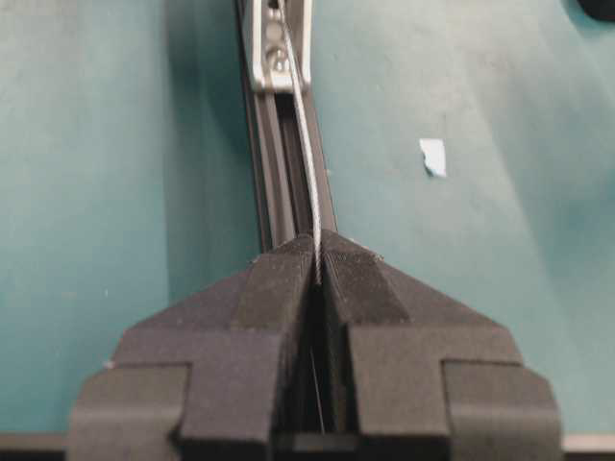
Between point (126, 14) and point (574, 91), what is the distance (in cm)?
20.2

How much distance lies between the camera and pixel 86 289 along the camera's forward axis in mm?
189

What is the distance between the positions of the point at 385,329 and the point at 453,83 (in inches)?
7.78

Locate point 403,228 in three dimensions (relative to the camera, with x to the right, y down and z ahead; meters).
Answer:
(0.039, 0.000, 0.224)

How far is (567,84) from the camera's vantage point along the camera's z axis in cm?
28.2

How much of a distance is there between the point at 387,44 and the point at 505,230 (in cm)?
10.0

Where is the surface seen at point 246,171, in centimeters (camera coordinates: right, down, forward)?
(-1.9, -2.0, 22.2)

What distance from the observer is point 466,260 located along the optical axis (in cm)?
22.3

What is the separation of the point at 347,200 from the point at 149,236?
0.073 metres

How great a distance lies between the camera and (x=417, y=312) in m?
0.102

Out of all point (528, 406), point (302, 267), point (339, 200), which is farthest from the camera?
point (339, 200)

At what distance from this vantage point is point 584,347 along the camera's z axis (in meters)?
0.214

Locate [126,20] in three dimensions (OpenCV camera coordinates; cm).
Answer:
(-7.0, -8.4, 24.9)

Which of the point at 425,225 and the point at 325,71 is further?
the point at 325,71

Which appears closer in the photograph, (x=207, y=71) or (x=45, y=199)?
(x=45, y=199)

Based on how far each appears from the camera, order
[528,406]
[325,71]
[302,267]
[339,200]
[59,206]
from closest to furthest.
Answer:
1. [528,406]
2. [302,267]
3. [59,206]
4. [339,200]
5. [325,71]

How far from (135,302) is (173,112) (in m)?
0.077

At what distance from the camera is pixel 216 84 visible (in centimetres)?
24.1

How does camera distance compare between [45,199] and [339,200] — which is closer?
[45,199]

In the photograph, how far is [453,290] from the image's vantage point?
21.5cm

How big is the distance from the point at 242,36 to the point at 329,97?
5.0 cm

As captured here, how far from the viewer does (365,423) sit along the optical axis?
8.2 cm

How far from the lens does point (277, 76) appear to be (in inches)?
7.70
